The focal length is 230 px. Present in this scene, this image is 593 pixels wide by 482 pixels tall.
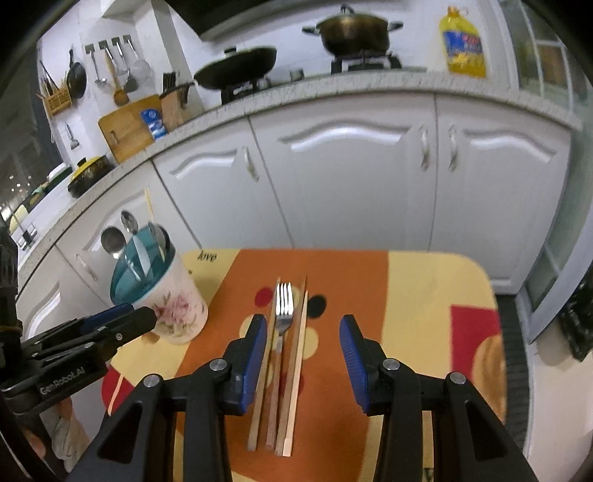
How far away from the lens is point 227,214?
0.76 meters

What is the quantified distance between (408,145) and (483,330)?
0.41 meters

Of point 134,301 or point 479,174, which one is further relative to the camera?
point 479,174

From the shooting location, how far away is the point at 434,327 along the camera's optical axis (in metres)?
0.22

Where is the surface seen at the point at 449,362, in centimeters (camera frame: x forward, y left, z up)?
(18.8, -16.1, -10.6)

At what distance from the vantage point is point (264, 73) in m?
0.61

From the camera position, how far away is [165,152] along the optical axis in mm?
618

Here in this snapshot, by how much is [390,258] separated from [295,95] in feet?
1.28

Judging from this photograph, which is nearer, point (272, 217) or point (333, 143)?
point (333, 143)

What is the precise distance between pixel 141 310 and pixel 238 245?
0.75 metres

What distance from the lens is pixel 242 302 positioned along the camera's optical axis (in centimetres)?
32.9

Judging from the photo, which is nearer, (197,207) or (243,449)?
(243,449)

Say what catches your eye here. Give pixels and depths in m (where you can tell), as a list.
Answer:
- yellow oil bottle (463, 42)
- speckled stone worktop (333, 83): 0.354 m
- black lidded pan (237, 68)
- dark pot (352, 33)
- wooden cutting board (126, 128): 0.697 m

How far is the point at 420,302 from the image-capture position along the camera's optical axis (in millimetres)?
252

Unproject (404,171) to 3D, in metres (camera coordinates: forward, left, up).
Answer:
(0.472, -0.253, 0.220)

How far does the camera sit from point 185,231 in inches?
34.40

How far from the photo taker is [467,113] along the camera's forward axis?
12.11 inches

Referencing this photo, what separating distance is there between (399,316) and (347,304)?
68 millimetres
